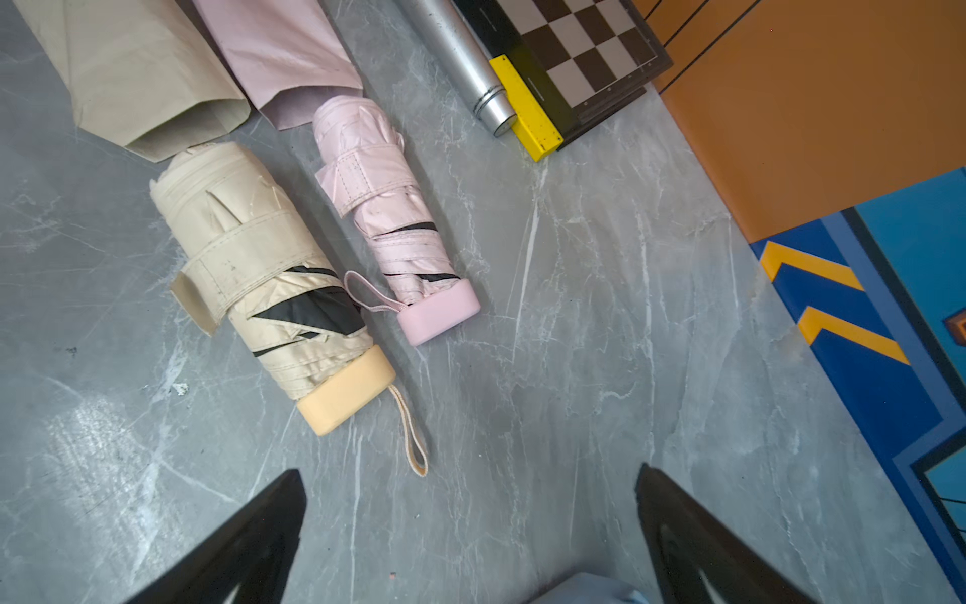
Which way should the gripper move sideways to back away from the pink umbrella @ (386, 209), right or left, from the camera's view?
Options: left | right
right
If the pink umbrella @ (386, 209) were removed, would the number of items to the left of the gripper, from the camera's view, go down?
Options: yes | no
yes
